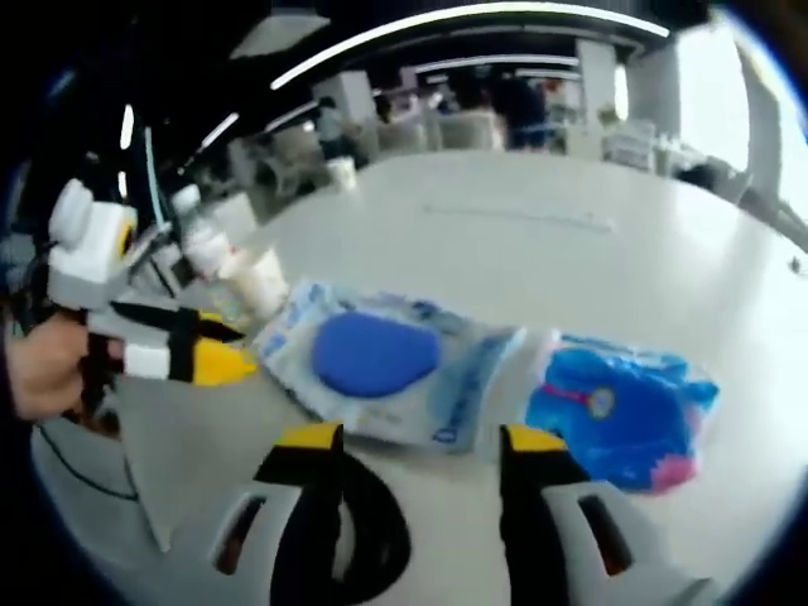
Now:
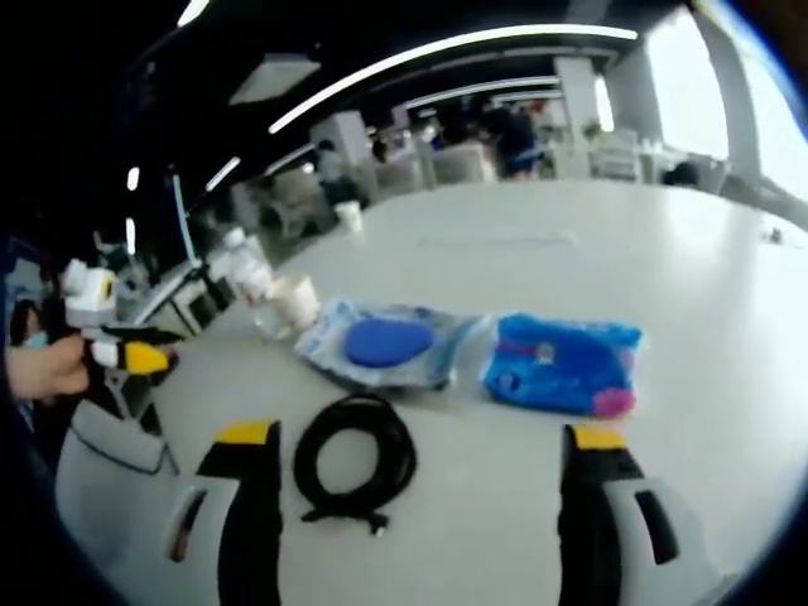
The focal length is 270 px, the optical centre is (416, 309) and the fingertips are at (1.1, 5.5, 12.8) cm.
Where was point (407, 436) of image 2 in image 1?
[398, 516]
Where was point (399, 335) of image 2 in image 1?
[391, 344]
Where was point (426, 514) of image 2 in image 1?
out of view
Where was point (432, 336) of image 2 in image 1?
[439, 350]
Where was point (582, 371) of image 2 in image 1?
[643, 433]
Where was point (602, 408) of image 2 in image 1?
[658, 482]
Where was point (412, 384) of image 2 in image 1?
[412, 442]
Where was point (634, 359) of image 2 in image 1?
[702, 419]
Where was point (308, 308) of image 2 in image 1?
[271, 291]
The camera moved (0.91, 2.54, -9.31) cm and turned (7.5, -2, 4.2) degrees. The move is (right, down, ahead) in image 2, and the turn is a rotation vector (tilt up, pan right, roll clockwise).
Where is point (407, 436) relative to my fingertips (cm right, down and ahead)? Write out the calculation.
In image 1: (398, 516)
Lens distortion: too large to triangulate
Depth by eye ≈ 18.5 cm
Right of the camera ≈ -0.7 cm
Down from the camera ≈ 9.5 cm
Offset = (right, down, depth) - fingertips = (-0.7, 9.5, 18.5) - (1.1, 5.5, 12.8) = (-1.8, 4.0, 5.7) cm
Would the fingertips close on that exact spot? no
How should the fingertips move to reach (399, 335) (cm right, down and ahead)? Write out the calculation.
In image 1: (391, 344)
Lens distortion: small
With the camera's turn undone = (391, 344) rotated by (-7.5, 2, -4.2) degrees = (404, 382)
Parallax in y = 382 - 335 = 47 px
Pixels from centre = 382 - 309 = 73 px
Depth = (focal length · move down - pixels from centre · move ahead) / parallax = (270 · 2.54 - 73 · (-9.31)) / 47 = (685.8 - (-679.63)) / 47 = 1365.43 / 47 = 29.1 cm
Right of the camera = (x - centre x) · depth / focal length = (399 - 416) · 29.1 / 270 = -1.8 cm
Down from the camera = (y - centre y) · depth / focal length = (335 - 309) · 29.1 / 270 = 2.8 cm
Offset = (right, down, depth) - fingertips = (-1.8, 2.8, 29.1) - (1.1, 5.5, 12.8) = (-2.9, -2.7, 16.3) cm
Would the fingertips close on that exact spot? no
